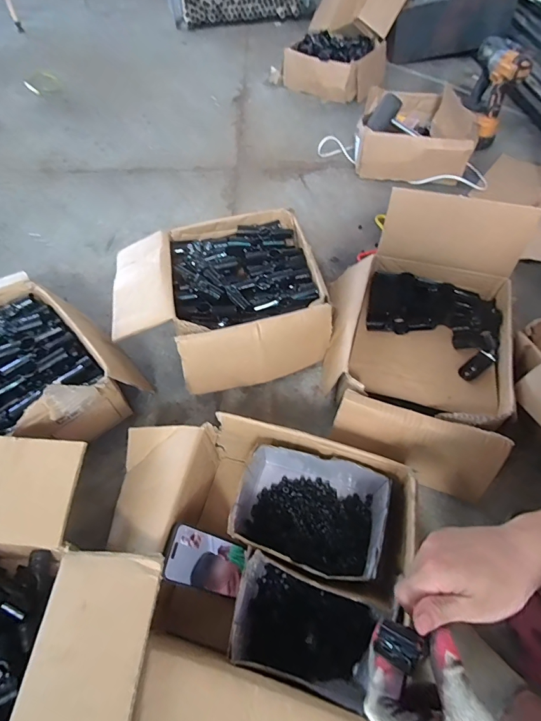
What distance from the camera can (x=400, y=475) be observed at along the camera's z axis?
0.56 metres

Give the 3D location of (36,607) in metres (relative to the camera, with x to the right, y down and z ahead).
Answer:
(-0.326, 0.345, 0.534)

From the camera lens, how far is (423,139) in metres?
1.08

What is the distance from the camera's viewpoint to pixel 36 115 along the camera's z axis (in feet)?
4.92

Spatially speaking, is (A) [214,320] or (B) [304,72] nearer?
(A) [214,320]

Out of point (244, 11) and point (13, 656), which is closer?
point (13, 656)

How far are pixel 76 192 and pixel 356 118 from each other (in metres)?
1.03

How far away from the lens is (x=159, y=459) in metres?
0.58

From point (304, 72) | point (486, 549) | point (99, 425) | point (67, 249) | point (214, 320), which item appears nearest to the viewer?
point (486, 549)

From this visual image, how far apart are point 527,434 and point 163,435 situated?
2.121 ft

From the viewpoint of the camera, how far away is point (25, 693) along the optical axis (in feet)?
1.32

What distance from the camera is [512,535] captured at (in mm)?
364

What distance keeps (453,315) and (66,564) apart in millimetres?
768

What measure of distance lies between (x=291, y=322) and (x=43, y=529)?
506 millimetres

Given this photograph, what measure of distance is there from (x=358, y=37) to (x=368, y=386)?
1737mm

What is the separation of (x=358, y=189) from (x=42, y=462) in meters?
1.11

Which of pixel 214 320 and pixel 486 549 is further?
pixel 214 320

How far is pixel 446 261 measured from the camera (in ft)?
2.58

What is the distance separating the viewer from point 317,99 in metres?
1.58

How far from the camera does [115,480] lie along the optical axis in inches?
26.91

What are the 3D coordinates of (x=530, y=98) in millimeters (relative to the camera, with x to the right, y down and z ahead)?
(1003, -1010, 1476)

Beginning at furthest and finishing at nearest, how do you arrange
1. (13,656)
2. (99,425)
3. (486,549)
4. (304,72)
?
(304,72), (99,425), (13,656), (486,549)

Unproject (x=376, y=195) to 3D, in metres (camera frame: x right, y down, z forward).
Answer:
(0.319, -0.494, 1.148)
